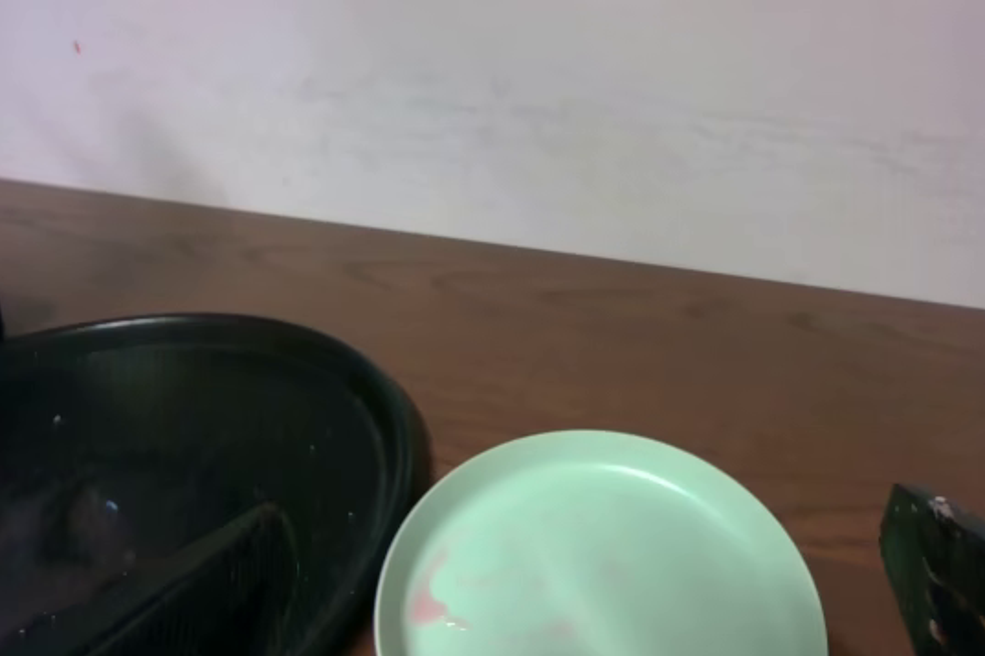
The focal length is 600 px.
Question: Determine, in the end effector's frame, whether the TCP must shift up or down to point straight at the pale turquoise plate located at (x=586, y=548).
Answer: down

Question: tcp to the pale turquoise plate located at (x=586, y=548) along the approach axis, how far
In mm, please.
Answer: 148 millimetres

